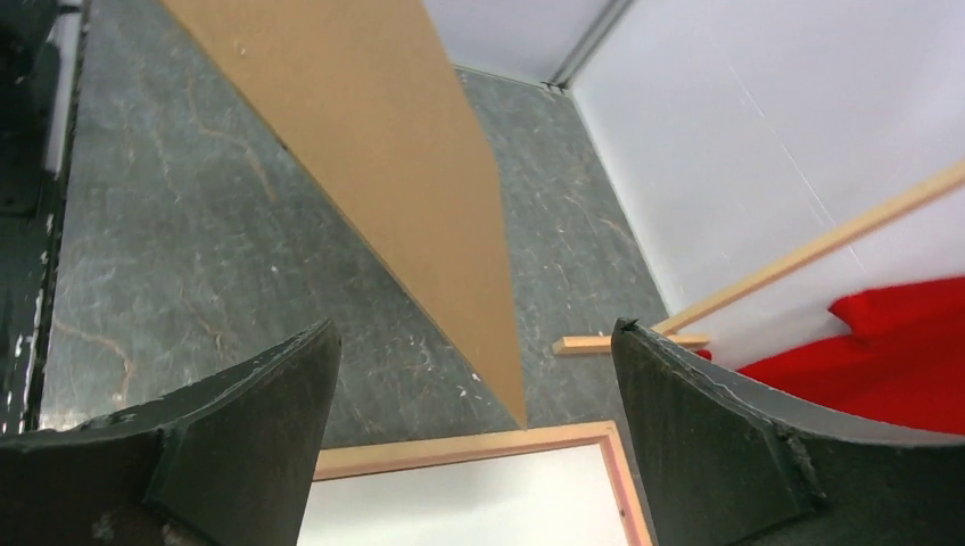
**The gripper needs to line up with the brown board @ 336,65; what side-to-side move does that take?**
left by 6.1 cm

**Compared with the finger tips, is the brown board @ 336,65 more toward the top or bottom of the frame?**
top

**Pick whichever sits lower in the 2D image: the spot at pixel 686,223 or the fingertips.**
the fingertips

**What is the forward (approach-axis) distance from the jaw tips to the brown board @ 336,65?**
~12.4 cm

